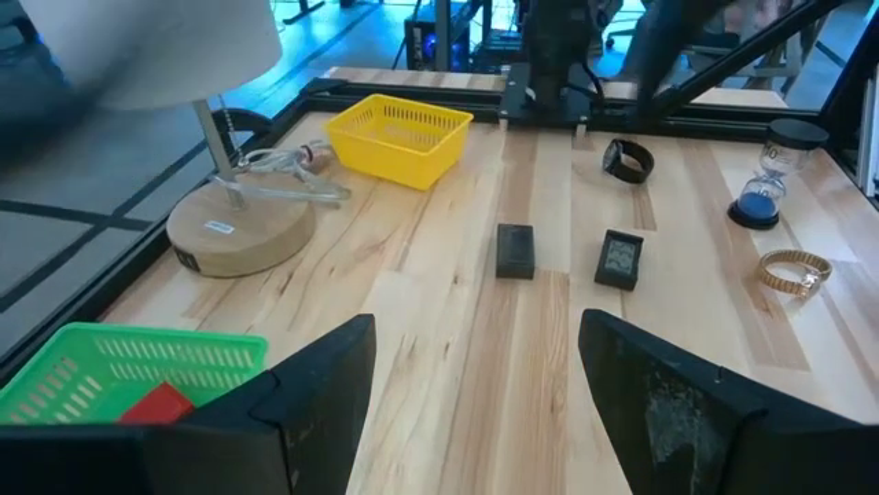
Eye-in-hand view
1. If one sentence says the lamp shade is not left of centre and another says the lamp shade is not right of centre, which sentence is correct, the second or the first?
A) the second
B) the first
A) the second
2. In top-left-origin pixel coordinates, would checking whether the y of the red block at pixel column 162, row 406 is below the y of the lamp shade numerically return true?
A) yes
B) no
B) no
3. When handing tools across in bottom-to-top image order, which of the red block at pixel column 162, row 406 or the lamp shade passes over first?
A) the red block
B) the lamp shade
A) the red block
4. For someone standing in front of the camera and facing it, is the lamp shade to their left or right?
A) left
B) right
B) right
